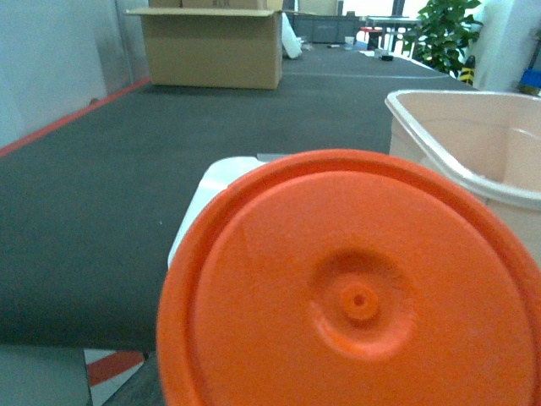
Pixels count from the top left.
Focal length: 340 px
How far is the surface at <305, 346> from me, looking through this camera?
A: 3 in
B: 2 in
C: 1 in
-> A
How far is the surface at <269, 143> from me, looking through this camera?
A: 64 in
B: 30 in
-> B
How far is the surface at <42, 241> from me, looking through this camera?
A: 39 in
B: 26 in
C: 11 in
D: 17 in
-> D
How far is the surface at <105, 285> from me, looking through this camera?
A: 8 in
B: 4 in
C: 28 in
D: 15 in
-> D
